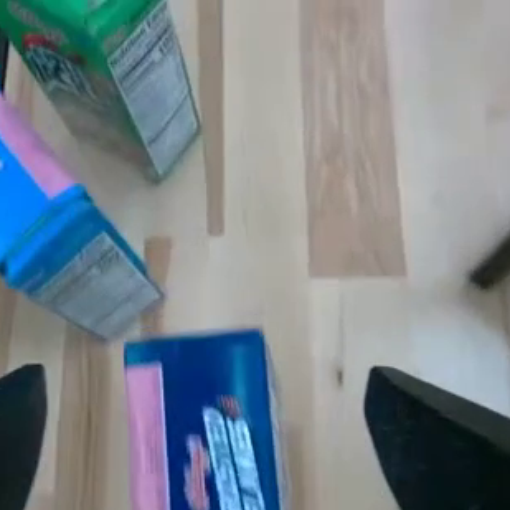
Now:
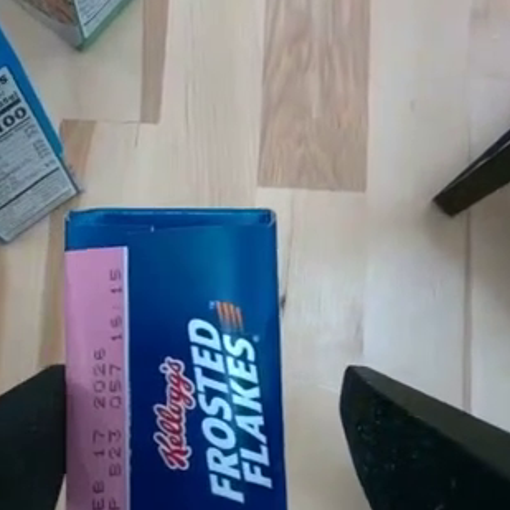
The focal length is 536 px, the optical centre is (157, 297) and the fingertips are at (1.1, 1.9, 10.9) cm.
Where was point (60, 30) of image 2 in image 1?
[139, 170]
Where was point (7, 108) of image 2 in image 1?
[106, 254]
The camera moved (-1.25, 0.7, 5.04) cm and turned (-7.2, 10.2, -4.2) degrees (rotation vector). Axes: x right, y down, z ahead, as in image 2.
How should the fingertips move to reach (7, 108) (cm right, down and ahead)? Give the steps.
In image 1: (106, 254)
Lens distortion: small
Corrected for the turn = (106, 254) rotated by (7.2, -10.2, 4.2) degrees = (11, 175)
Shift in y = 175 - 108 = 67 px
Pixels from centre = 175 - 297 = -122 px
Depth = (focal length * move down - pixels from centre * move ahead) / shift = (536 * 0.7 - (-122) * 5.04) / 67 = (375.2 - (-614.88)) / 67 = 990.08 / 67 = 14.8 cm
Right of the camera = (x - centre x) * depth / focal length = (7 - 157) * 14.8 / 536 = -4.1 cm
Down from the camera = (y - centre y) * depth / focal length = (108 - 297) * 14.8 / 536 = -5.2 cm
Offset = (right, down, depth) - fingertips = (-4.1, -5.2, 14.8) - (1.1, 1.9, 10.9) = (-5.2, -7.1, 3.9) cm
Would the fingertips close on that exact spot? no
